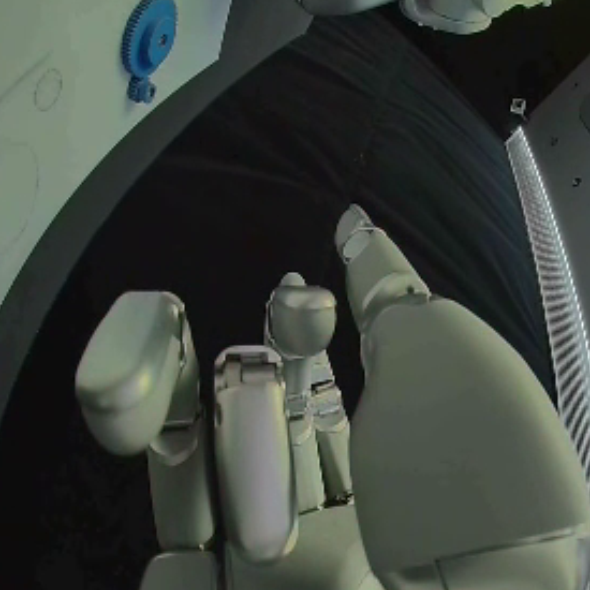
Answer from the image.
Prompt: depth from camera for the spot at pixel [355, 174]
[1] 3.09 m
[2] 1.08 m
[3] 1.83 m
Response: 2

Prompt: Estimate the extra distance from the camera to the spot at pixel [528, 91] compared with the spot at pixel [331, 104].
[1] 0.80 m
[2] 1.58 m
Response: 1

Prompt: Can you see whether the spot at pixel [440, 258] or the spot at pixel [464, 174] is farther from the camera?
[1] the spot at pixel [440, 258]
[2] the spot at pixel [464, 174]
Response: 2

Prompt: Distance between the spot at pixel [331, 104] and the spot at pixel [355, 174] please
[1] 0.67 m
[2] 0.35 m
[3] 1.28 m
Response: 2

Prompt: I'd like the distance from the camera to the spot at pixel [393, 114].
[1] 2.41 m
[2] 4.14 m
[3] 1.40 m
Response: 3

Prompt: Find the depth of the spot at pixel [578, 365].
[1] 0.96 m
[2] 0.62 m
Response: 1

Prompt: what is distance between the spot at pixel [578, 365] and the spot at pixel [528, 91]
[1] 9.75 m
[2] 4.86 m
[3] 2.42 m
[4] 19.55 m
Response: 3

